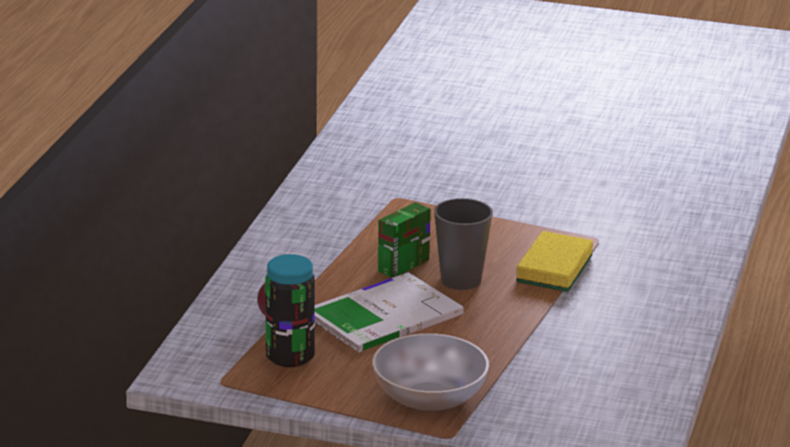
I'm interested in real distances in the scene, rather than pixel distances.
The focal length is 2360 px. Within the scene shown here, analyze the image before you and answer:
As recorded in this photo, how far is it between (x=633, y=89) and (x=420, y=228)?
2.320 feet

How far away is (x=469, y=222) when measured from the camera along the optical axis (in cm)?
318.4

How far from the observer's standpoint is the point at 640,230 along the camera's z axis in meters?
3.337

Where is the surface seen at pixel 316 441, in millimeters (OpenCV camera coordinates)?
(-140, 388, 4195)

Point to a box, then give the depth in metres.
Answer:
(403, 239), 3.180 metres

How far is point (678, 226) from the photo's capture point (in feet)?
10.990

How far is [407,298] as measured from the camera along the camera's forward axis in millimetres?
3121

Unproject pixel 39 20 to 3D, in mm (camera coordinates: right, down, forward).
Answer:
(-891, -511, 5924)

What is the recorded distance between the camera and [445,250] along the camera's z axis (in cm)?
314.0

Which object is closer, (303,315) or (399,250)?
(303,315)

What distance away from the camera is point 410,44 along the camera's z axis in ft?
12.886

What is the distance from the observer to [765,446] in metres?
4.208

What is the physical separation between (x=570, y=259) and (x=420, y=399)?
1.445 ft

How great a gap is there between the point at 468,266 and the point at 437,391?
345 millimetres

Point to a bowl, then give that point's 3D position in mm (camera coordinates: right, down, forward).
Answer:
(430, 371), at (45, 185, 2955)

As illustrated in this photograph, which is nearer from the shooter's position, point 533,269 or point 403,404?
point 403,404

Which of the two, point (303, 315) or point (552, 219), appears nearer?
point (303, 315)

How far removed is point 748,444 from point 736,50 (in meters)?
0.742

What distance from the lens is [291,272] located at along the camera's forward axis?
2.918 m
